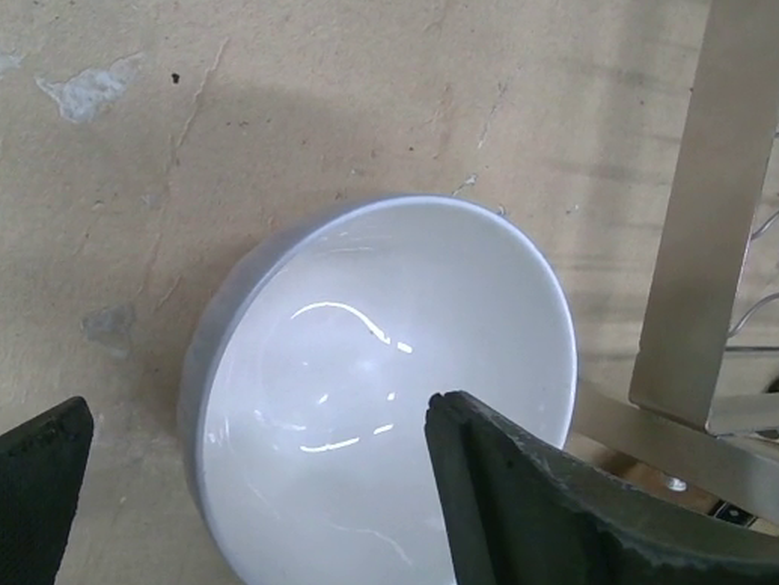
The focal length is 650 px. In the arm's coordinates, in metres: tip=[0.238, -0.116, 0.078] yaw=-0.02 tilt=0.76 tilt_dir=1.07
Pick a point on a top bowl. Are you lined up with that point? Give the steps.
Top bowl: at (391, 305)
Where the gripper would land, going straight down: (194, 339)
Error right in the picture ≈ 0.065 m
Error up in the picture ≈ 0.009 m
Picture right, in the arm's axes = (cos(yaw), sin(yaw)) = (cos(-0.02), sin(-0.02)) = (1.000, -0.020)
Picture up, in the arm's axes = (-sin(yaw), cos(yaw)) = (0.020, 1.000)
Move = error right * picture right + error up * picture up = 0.065 * (1.000, -0.020) + 0.009 * (0.020, 1.000) = (0.065, 0.008) m
Target = tip + move = (0.238, -0.116) + (0.065, 0.008) = (0.303, -0.108) m
Length of the move = sqrt(0.065^2 + 0.008^2) = 0.065 m
Lined up (within 0.02 m)? 0.065 >= 0.02, so no
